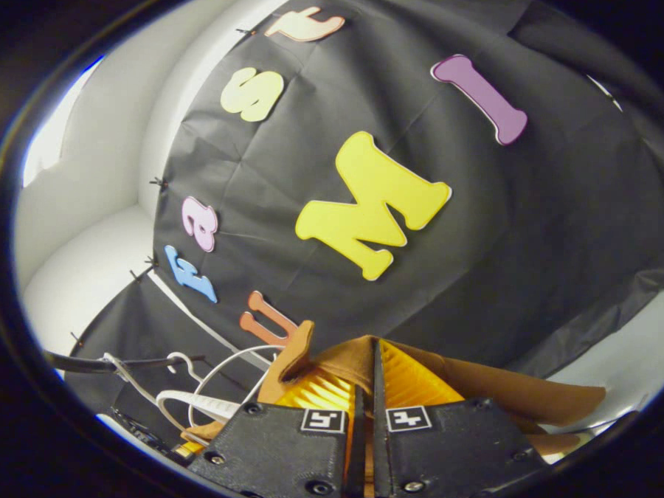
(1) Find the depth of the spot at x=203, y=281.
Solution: Along the camera's viewing axis, the spot at x=203, y=281 is 35.2 inches out.
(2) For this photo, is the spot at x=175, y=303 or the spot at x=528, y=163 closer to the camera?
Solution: When the spot at x=175, y=303 and the spot at x=528, y=163 are compared by distance to the camera, the closer is the spot at x=528, y=163.
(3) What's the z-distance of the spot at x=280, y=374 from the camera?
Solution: The camera is separated from the spot at x=280, y=374 by 3.9 inches.
